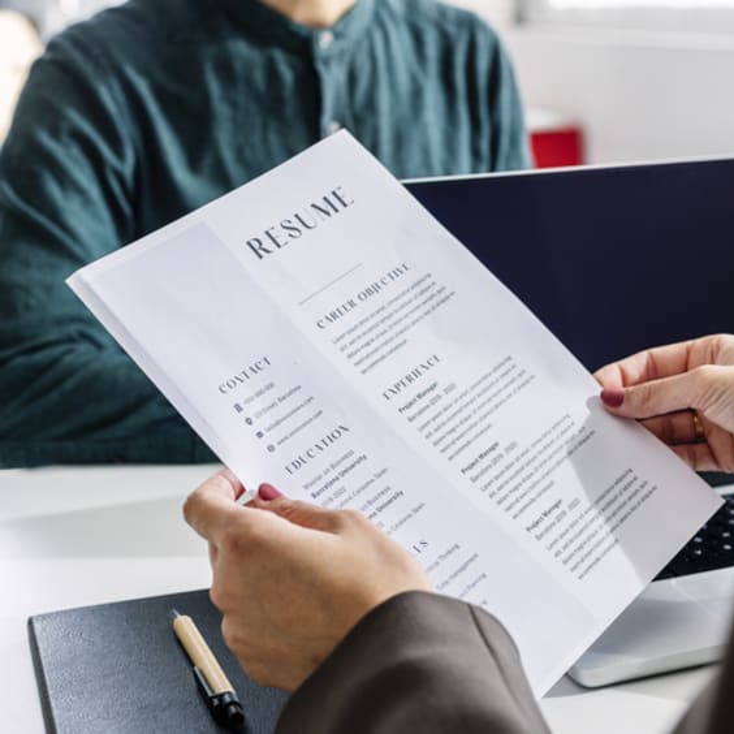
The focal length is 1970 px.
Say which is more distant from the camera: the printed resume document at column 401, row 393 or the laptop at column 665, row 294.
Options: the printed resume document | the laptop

the laptop

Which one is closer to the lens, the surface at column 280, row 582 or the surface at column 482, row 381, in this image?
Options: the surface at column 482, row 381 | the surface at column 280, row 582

the surface at column 280, row 582

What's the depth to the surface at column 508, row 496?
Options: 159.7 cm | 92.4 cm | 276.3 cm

92.4 cm

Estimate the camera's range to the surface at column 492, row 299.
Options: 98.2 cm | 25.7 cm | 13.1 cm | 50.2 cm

98.2 cm

